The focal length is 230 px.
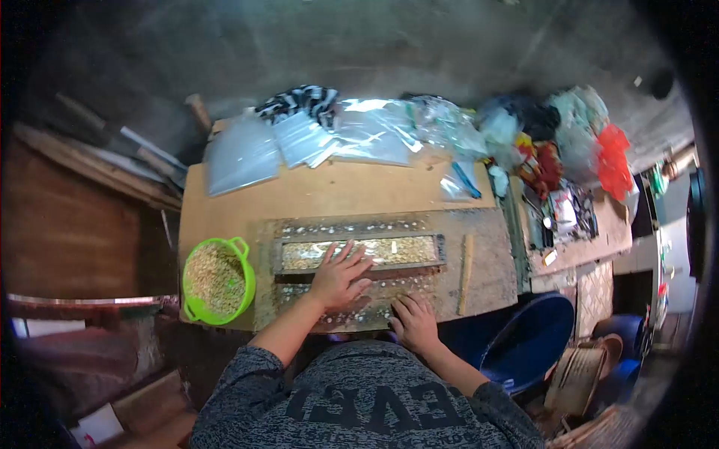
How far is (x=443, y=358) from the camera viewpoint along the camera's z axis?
0.400 meters

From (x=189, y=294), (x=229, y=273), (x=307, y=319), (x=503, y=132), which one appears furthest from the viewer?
(x=503, y=132)

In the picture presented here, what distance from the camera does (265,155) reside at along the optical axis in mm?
653

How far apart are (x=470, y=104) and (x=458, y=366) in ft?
2.742

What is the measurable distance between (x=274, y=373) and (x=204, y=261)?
359mm

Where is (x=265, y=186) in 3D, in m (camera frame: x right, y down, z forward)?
(-0.254, -0.110, 0.637)

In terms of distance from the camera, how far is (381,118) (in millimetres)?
690

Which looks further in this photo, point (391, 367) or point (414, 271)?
point (414, 271)

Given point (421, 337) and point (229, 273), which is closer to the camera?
point (421, 337)

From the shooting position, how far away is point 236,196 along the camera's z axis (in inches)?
24.62

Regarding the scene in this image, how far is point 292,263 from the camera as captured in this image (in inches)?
20.85

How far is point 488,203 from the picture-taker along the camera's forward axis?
65.5 cm

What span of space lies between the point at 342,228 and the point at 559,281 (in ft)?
2.747

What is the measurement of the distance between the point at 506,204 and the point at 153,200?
176.1 centimetres

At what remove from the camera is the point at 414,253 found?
538 millimetres

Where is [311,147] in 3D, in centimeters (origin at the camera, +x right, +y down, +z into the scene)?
(-12.4, -23.0, 66.3)

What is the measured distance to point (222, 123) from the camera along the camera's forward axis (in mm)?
689

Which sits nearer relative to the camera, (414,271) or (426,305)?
(426,305)

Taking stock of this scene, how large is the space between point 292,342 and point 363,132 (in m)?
0.599

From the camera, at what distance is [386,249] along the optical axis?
0.540 meters

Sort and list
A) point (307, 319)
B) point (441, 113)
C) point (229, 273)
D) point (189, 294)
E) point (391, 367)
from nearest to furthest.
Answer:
point (391, 367), point (307, 319), point (189, 294), point (229, 273), point (441, 113)

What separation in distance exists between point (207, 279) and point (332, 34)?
728 mm

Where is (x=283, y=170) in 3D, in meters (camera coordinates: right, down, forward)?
(-0.203, -0.159, 0.648)
